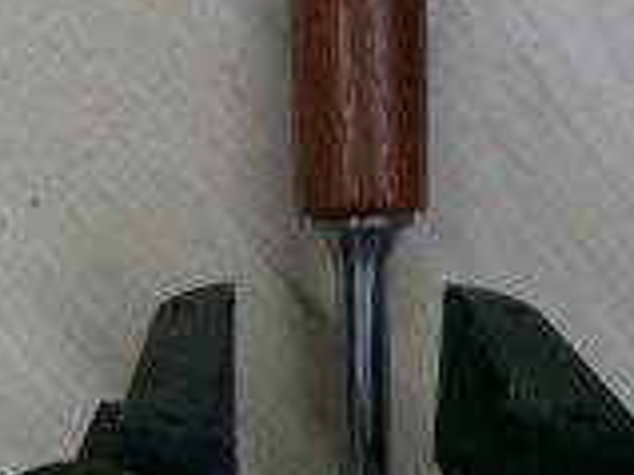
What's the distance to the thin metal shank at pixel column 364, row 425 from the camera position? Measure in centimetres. That's 9.4 cm.
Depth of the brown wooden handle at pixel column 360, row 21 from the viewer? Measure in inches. 4.3 in from the camera.
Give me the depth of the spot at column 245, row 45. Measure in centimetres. I'd estimate 12.2 cm.
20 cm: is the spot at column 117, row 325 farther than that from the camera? no
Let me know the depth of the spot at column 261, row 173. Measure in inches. The camera is 4.8 in from the spot at column 261, row 173.
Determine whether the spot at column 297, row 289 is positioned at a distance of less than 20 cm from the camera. yes
